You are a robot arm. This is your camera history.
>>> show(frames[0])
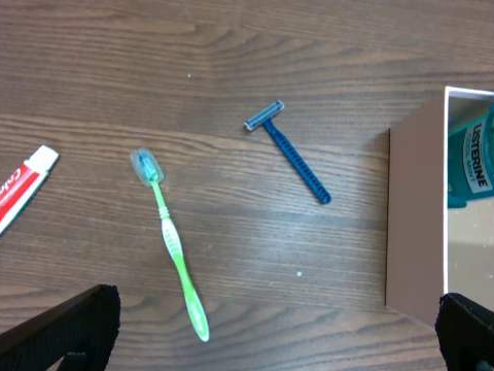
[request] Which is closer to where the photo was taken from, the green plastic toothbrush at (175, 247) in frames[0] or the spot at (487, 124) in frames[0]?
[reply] The spot at (487, 124) in frames[0] is in front.
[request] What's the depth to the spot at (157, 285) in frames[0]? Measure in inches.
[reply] Estimated at 12.6 inches.
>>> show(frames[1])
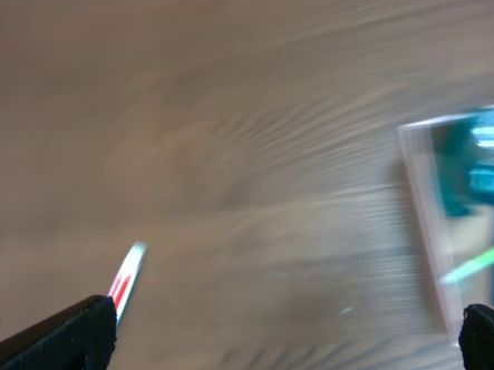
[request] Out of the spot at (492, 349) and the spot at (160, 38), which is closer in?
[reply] The spot at (492, 349) is closer.
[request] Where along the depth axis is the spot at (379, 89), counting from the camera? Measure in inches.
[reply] 16.6 inches.
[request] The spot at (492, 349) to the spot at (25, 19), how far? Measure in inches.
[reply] About 29.9 inches.
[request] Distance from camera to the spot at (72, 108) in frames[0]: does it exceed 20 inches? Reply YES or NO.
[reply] NO
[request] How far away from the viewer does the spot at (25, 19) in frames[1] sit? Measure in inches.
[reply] Estimated at 24.9 inches.
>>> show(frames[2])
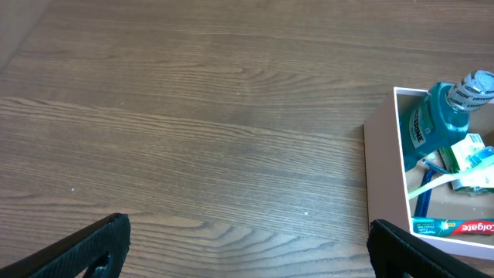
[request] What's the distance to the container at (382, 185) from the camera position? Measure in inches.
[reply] Around 12.7 inches.
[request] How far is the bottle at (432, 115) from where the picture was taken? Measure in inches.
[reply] 11.1 inches or so.
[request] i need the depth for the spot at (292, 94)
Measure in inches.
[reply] 17.6 inches, roughly.
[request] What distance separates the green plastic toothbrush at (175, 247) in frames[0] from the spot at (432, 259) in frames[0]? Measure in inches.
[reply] Around 8.6 inches.
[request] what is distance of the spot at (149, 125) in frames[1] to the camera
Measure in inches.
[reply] 20.2 inches.
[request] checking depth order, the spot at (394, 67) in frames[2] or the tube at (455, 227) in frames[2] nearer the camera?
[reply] The tube at (455, 227) in frames[2] is the nearer one.
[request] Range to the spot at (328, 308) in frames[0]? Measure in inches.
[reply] Roughly 12.5 inches from the viewpoint.
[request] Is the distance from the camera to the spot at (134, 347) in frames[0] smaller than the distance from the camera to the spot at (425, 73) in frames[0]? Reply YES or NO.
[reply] YES
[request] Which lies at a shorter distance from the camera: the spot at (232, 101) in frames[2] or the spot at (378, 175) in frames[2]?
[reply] The spot at (378, 175) in frames[2], it seems.
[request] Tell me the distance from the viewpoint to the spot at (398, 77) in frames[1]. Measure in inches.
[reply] I'd estimate 16.4 inches.
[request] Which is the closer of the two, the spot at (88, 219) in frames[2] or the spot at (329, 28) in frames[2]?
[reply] The spot at (88, 219) in frames[2], it seems.
